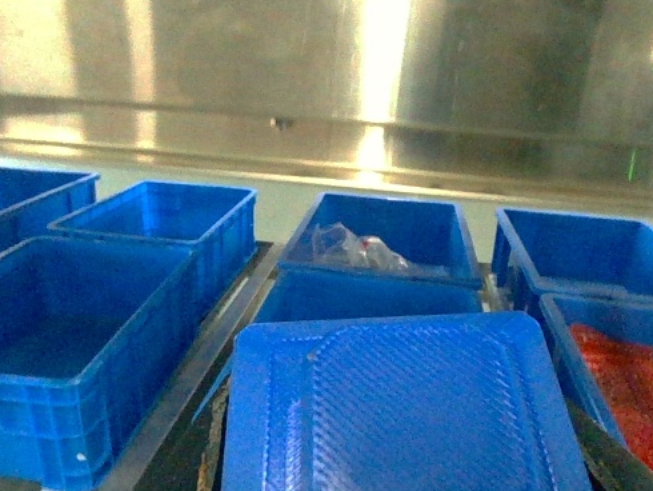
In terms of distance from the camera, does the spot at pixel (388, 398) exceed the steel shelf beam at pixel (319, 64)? no
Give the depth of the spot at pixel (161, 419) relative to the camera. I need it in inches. 28.8
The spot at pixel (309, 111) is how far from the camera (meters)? 0.253
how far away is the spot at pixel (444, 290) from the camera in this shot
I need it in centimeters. 88.7
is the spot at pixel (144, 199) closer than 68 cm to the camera no
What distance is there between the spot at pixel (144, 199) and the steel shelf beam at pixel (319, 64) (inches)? 47.4
